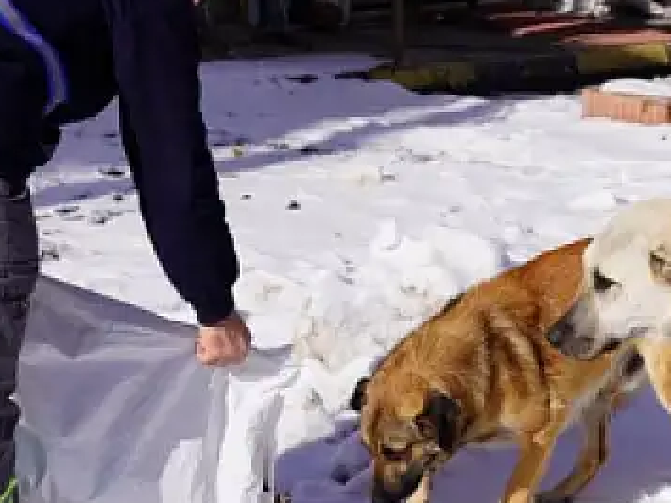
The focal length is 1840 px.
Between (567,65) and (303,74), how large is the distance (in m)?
1.96

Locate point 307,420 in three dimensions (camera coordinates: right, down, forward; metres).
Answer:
(-0.09, 0.54, 5.83)

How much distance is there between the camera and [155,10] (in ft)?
13.1

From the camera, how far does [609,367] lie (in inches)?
198

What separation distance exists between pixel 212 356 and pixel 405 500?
0.98 m

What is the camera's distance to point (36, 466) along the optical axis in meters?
4.46

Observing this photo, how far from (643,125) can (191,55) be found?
6.50 meters

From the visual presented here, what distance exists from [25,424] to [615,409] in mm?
1832

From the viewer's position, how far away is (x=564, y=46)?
12.6 m

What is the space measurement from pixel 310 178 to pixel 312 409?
3.12 metres

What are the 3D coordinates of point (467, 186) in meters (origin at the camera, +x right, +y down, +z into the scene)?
(0.62, -0.31, 8.68)

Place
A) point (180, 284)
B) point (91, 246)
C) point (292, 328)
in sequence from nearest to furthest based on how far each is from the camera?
point (180, 284), point (292, 328), point (91, 246)

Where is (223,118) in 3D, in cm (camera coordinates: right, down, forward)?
(-61, -74, 1039)

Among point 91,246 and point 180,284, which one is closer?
point 180,284

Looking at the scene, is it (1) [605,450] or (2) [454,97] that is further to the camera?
(2) [454,97]

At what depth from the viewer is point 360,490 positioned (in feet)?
17.8

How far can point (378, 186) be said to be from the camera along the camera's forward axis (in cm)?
871

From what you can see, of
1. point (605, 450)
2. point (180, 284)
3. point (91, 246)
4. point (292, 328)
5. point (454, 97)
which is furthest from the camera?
point (454, 97)

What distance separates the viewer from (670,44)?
12.9 meters

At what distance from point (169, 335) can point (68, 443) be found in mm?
355

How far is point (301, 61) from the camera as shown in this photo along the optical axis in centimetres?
1203

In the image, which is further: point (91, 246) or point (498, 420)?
point (91, 246)

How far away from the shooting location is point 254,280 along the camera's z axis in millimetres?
6941
